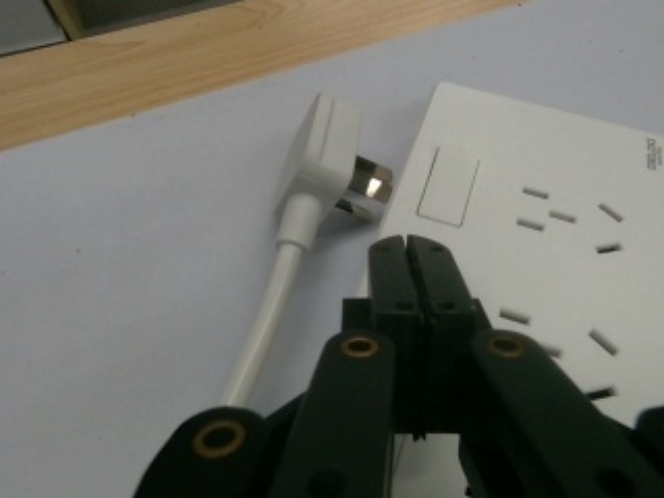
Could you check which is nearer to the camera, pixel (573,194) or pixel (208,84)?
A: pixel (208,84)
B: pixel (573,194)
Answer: B
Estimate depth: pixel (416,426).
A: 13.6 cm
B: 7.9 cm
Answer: B
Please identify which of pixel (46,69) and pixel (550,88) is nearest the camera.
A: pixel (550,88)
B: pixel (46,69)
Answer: A
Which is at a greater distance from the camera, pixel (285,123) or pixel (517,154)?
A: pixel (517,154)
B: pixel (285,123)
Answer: B
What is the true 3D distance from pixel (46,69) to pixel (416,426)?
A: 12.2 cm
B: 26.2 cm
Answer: B
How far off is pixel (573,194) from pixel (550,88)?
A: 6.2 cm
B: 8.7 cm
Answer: B
